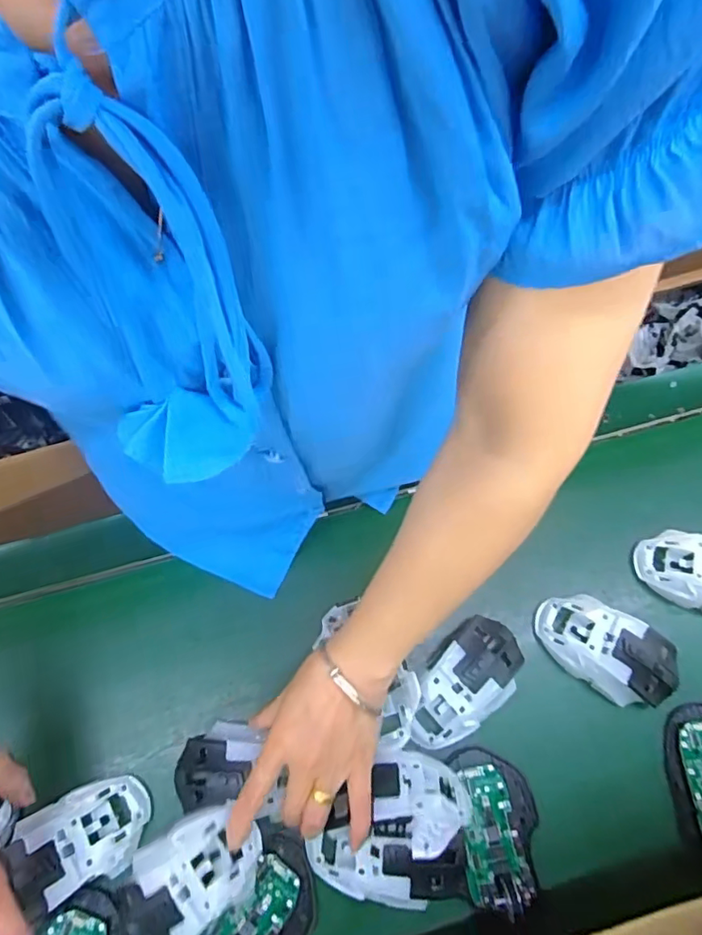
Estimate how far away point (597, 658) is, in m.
0.44
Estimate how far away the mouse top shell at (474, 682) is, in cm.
44.3
